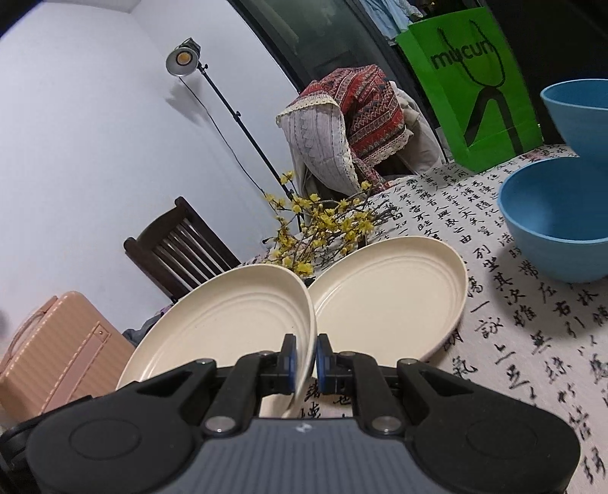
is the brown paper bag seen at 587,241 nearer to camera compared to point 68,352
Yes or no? can't see any brown paper bag
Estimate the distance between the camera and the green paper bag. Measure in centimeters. 31.8 cm
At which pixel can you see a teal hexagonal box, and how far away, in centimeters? no teal hexagonal box visible
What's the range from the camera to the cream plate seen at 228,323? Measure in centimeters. 21.6 cm
